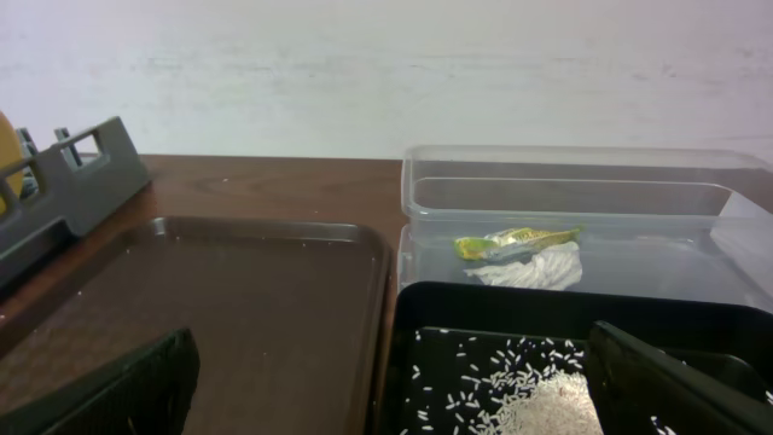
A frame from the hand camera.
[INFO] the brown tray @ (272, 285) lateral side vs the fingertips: left
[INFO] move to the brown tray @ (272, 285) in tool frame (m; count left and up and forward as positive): 0.105, -0.140, 0.233
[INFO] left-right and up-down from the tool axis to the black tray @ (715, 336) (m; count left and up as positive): -0.244, -0.129
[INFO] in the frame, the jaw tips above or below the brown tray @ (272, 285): below
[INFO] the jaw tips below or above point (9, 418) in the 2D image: above
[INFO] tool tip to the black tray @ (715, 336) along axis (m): 0.154
